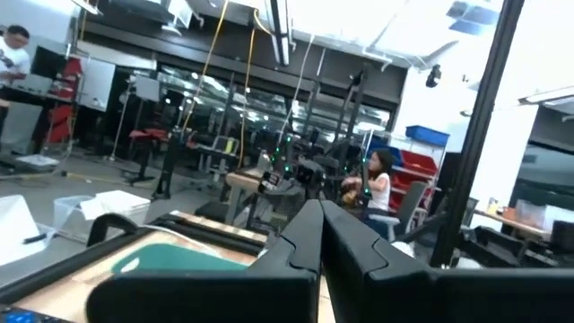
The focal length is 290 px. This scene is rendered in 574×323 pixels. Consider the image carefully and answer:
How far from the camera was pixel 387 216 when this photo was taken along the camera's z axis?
7.965ft

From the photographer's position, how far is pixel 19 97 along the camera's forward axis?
342.0 centimetres

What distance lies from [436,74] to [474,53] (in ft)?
2.042

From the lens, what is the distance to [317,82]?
453.0 cm

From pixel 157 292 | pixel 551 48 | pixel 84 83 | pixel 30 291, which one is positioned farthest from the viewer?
pixel 84 83

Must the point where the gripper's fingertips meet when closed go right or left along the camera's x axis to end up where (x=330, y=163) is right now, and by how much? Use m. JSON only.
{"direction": "right", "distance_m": 0.088}

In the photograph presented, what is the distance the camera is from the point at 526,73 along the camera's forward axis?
369.8cm

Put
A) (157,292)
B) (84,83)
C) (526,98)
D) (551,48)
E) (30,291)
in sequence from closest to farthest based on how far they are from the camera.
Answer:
(157,292) < (30,291) < (551,48) < (526,98) < (84,83)

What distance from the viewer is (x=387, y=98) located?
185.70 inches

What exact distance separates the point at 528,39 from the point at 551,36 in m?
0.187

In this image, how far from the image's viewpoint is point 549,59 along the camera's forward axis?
11.269ft

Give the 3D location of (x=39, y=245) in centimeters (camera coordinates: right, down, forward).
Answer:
(-148.5, 47.9, 171.0)

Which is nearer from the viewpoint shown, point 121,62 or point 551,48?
point 551,48

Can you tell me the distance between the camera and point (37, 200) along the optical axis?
8.962 feet

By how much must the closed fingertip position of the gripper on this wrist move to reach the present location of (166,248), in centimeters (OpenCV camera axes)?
(-21.9, 12.2, 38.0)

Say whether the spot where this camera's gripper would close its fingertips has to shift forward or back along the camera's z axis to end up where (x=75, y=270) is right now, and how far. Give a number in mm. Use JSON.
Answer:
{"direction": "forward", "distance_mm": 370}

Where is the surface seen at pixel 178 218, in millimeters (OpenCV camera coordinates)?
(-312, 150, 810)

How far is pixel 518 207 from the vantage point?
3201 mm

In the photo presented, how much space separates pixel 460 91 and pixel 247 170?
3883 millimetres

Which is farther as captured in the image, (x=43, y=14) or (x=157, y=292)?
(x=43, y=14)

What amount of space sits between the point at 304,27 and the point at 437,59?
2.033 meters

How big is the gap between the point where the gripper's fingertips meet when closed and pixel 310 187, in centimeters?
53.1

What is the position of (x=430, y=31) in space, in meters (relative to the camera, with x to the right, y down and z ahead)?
(1.782, -1.687, 3.661)

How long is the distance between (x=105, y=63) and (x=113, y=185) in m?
2.090

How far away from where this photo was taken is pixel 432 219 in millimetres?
717

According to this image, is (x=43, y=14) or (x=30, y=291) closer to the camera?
(x=30, y=291)

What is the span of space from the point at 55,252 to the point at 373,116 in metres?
4.276
